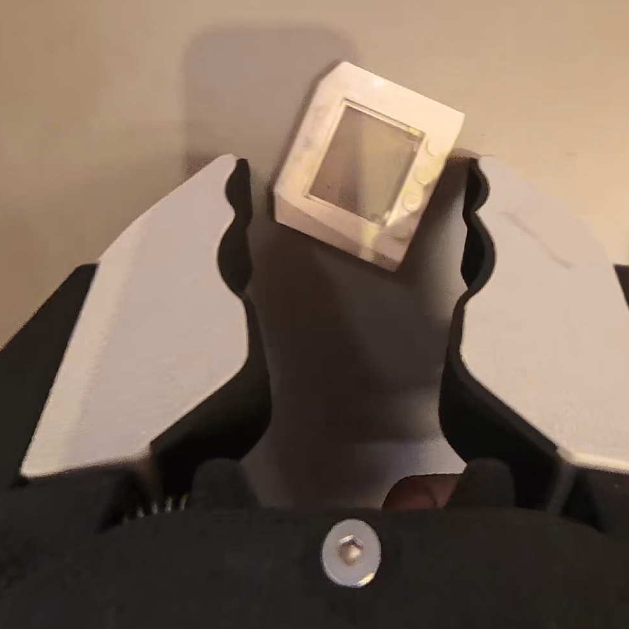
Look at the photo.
Comparing how far pixel x=58, y=38 and pixel x=56, y=321 are from the camera, the nearer is pixel x=56, y=321.
Of the two, pixel x=359, y=473 and pixel x=311, y=0, the farther is pixel x=359, y=473.
The estimated distance from pixel x=311, y=0 to pixel x=359, y=473 is 13.5 cm.
